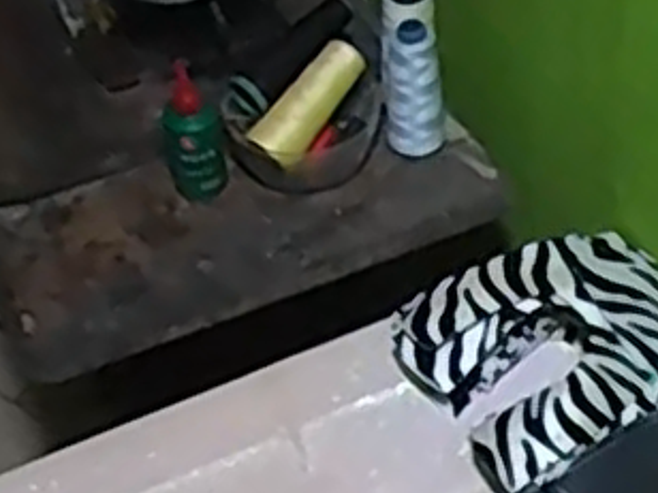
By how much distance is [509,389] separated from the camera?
857mm

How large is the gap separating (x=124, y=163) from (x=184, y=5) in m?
0.138

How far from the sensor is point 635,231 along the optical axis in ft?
2.977

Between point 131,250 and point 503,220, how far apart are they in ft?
0.969

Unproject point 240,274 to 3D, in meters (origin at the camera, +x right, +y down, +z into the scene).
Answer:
(-0.066, 0.021, 0.970)

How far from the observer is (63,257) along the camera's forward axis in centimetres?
98.5

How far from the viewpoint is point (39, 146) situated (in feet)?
3.527

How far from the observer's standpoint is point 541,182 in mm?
1000

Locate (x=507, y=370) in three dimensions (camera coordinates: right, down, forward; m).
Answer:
(0.121, 0.083, 0.861)

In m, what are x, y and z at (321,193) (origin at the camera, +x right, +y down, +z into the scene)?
(-0.005, -0.042, 1.007)

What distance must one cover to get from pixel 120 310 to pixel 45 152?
0.662 feet

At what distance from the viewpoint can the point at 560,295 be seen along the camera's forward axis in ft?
2.695

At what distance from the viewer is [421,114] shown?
1.022 meters

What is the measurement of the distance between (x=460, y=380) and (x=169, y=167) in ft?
1.119

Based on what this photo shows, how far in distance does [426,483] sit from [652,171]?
0.267 metres

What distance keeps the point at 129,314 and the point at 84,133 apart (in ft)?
0.712

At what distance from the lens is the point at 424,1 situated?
3.332 feet

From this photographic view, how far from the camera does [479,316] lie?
2.707ft
